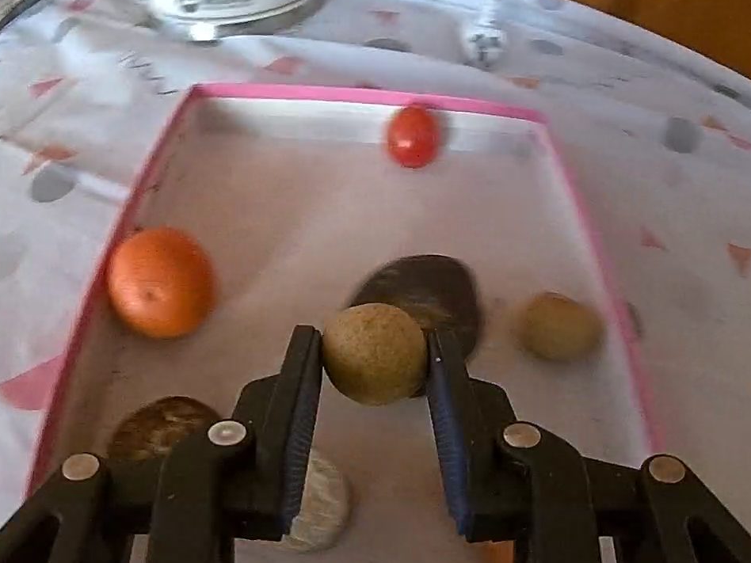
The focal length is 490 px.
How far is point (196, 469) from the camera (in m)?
0.064
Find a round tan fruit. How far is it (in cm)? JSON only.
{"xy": [373, 350], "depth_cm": 10.9}
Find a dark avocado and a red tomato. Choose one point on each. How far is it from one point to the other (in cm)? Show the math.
Dark avocado: at (431, 287), depth ≈ 15.9 cm
Red tomato: at (413, 136), depth ≈ 22.9 cm
Offset across the image ≈ 6.1 cm
Depth offset = 22.9 − 15.9 = 7.0 cm
Total distance = √(offset across the image² + depth offset²) = √(6.1² + 7.0²) = 9.3 cm
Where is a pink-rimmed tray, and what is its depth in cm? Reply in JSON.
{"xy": [360, 95], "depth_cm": 24.2}
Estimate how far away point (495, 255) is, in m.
0.208
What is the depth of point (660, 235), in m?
0.234
